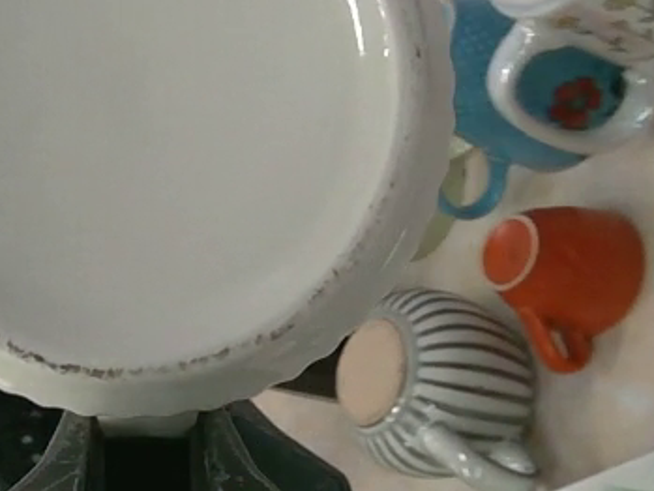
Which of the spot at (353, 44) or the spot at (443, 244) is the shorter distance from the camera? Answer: The spot at (353, 44).
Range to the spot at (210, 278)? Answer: 103 mm.
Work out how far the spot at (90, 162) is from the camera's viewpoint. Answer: 103 mm.
